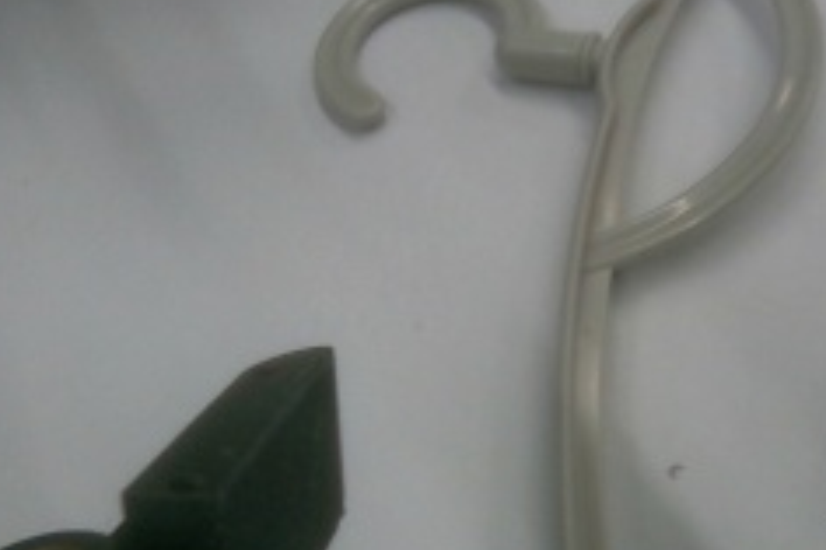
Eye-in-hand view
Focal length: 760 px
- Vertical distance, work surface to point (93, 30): 0 millimetres
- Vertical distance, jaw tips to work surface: 43 millimetres
